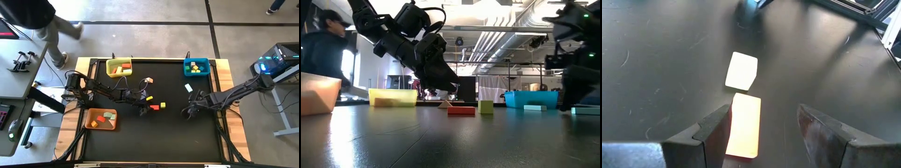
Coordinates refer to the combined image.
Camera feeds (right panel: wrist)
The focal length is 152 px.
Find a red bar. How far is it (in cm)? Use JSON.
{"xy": [743, 125], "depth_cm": 14.2}
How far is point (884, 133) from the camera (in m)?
0.217
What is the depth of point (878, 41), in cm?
40.4
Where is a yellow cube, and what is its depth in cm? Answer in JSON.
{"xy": [741, 71], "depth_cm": 16.3}
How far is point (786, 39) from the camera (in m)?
0.273
